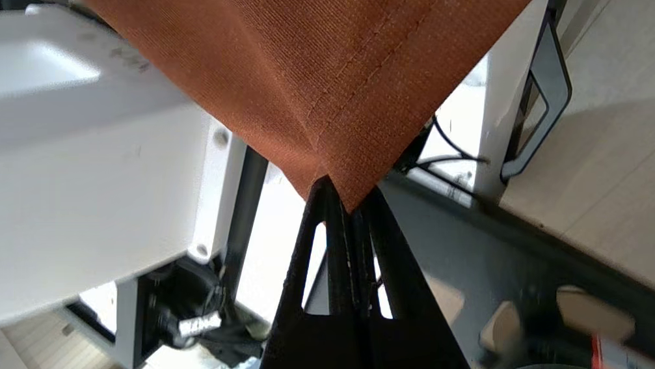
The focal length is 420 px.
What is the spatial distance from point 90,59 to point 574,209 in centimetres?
83.7

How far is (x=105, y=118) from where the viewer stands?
0.206m

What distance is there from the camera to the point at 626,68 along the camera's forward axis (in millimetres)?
682

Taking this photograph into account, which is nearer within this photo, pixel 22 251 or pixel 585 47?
pixel 22 251

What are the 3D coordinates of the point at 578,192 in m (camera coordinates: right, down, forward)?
(0.464, 0.015, 0.796)

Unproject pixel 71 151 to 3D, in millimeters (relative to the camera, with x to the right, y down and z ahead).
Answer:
(-123, -16, 196)

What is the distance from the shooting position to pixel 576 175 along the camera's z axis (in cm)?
78.5

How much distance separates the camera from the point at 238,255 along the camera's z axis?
34.1 cm

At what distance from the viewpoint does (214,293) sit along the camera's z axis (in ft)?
1.188

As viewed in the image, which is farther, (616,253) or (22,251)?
(616,253)

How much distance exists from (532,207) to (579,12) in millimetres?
360

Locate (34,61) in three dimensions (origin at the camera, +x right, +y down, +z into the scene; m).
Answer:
(-0.192, -0.080, 0.266)

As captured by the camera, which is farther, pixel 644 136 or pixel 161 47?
pixel 644 136

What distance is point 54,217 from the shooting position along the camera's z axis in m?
0.208

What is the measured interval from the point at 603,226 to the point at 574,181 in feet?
0.341

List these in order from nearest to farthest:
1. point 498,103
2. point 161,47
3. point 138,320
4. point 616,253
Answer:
1. point 161,47
2. point 138,320
3. point 498,103
4. point 616,253

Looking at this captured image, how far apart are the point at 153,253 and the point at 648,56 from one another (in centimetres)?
75.3

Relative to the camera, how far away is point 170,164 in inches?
9.96

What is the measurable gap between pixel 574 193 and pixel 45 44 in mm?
842

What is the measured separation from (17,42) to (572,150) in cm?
81.7

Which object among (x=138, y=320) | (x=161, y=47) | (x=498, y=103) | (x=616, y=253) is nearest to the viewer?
(x=161, y=47)

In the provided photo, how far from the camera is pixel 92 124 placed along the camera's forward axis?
200mm

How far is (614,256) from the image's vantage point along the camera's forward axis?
0.808 metres
